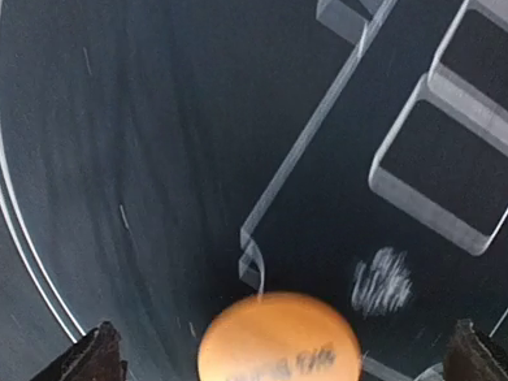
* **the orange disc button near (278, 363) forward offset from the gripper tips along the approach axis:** 0.7 inches
